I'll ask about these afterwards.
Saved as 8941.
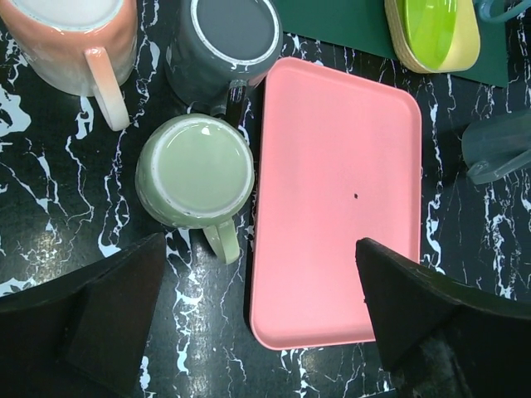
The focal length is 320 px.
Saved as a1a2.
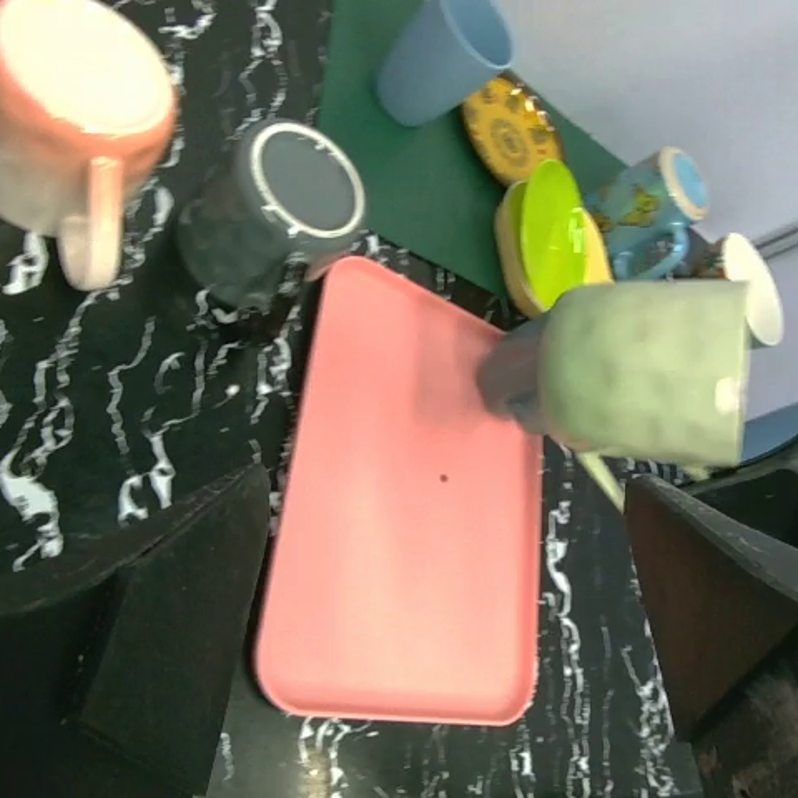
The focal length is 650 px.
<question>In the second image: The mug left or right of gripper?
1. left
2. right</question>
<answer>2</answer>
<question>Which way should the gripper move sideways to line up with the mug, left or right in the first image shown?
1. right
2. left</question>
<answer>2</answer>
